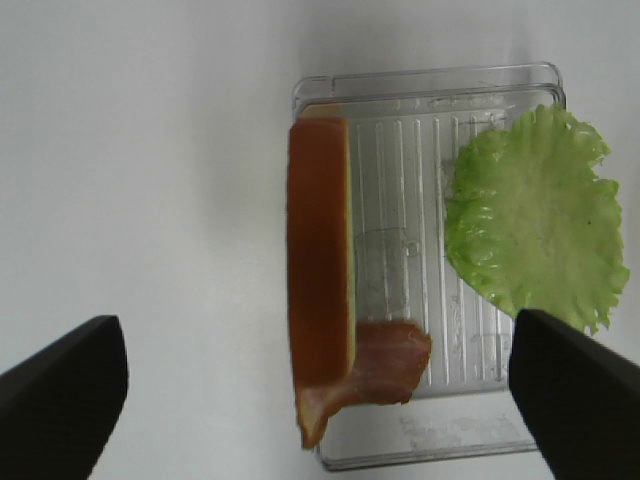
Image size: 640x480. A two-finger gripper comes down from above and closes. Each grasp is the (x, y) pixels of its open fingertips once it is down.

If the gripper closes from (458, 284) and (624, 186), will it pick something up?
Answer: Yes

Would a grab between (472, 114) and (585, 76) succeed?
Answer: No

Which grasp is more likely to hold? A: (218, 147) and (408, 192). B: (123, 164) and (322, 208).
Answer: A

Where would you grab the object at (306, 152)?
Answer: [[252, 241], [374, 239]]

